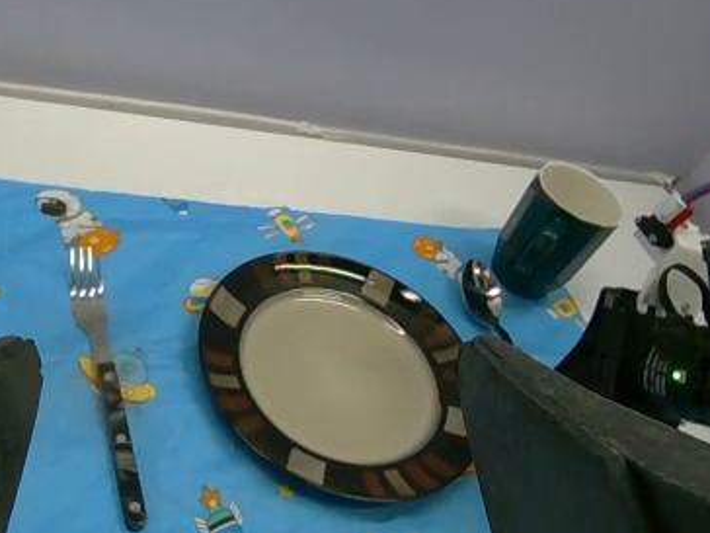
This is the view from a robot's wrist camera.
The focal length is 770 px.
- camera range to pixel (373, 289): 63.9 centimeters.
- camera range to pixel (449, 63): 82.1 centimeters.
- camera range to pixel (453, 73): 83.2 centimeters.
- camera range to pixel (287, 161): 75.5 centimeters.
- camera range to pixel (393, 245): 72.1 centimeters.
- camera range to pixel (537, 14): 80.4 centimeters.
